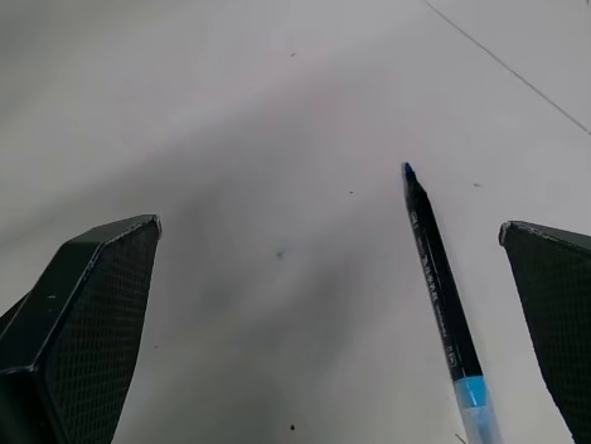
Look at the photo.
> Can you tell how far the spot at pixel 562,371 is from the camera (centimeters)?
8.5
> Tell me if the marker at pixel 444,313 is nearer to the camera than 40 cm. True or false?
true
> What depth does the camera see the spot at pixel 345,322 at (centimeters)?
21.2
